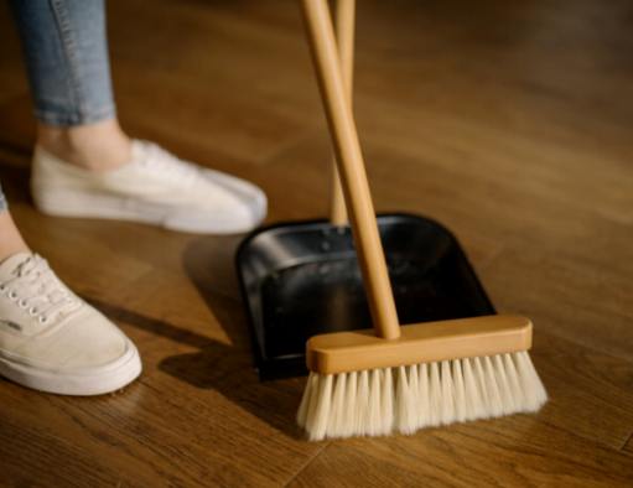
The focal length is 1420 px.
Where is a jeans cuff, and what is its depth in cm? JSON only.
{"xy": [76, 117], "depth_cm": 166.5}
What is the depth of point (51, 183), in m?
1.719
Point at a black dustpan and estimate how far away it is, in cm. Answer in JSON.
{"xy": [331, 283], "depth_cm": 161.3}
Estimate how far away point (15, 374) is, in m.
1.445
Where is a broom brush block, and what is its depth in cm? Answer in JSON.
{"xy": [419, 344], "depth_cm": 135.2}
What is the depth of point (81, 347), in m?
1.444
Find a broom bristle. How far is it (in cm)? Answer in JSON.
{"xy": [419, 395], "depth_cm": 138.1}
